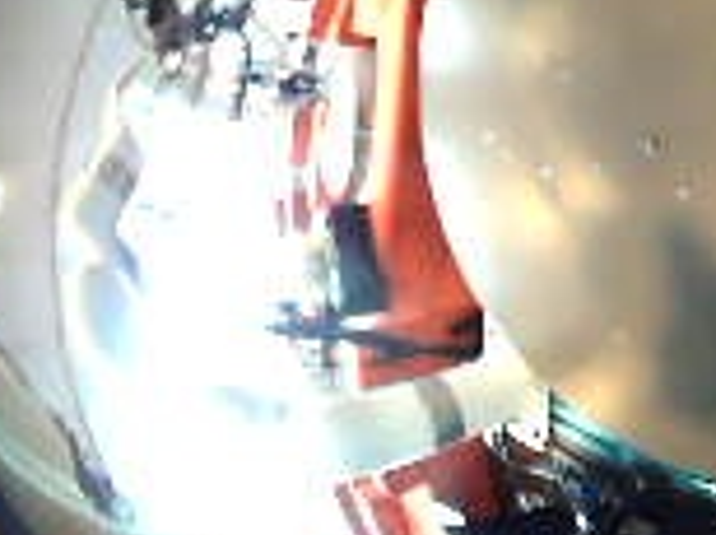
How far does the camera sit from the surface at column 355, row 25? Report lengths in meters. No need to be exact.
2.13 m

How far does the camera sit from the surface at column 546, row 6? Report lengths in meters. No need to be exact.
0.24 m

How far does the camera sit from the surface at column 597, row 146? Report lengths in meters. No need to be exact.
0.23 m

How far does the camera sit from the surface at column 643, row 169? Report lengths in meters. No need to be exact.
0.19 m

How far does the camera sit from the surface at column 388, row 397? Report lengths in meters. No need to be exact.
0.44 m

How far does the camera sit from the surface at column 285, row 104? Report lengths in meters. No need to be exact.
4.74 m

